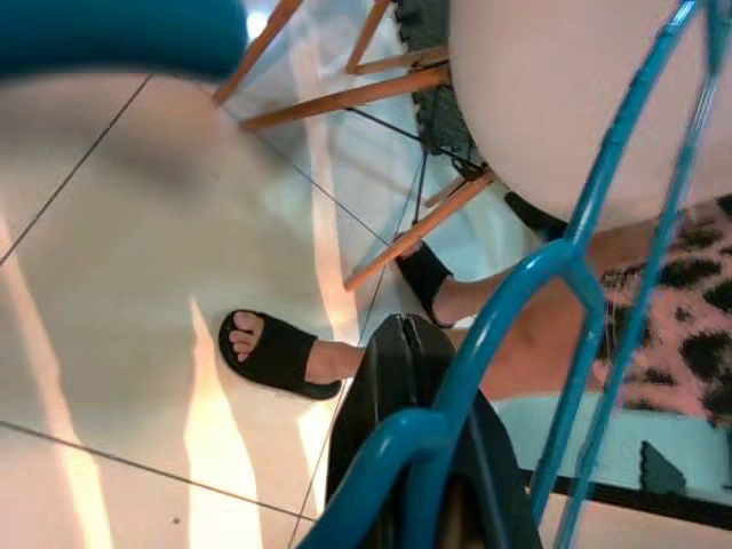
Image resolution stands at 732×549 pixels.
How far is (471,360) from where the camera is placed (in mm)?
69

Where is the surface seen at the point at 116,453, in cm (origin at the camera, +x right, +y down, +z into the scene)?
(-32.3, 23.9, 59.5)

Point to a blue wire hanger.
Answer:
(569,264)

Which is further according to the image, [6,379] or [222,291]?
[222,291]

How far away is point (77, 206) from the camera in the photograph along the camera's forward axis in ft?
2.01

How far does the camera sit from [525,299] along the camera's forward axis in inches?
2.94

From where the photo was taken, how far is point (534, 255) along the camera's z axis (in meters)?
0.08

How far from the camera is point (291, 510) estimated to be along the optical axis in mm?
740

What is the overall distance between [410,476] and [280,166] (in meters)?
0.80

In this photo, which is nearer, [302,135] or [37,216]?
[37,216]

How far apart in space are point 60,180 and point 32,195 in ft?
0.12

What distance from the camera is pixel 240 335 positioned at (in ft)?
2.29

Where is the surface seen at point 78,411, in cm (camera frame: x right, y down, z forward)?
(-36.0, 17.9, 57.6)

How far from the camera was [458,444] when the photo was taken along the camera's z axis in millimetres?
66

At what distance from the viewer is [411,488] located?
0.06m

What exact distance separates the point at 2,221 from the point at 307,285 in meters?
0.43

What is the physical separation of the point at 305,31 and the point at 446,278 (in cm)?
56.3

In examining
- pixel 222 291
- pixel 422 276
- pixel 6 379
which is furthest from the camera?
pixel 422 276
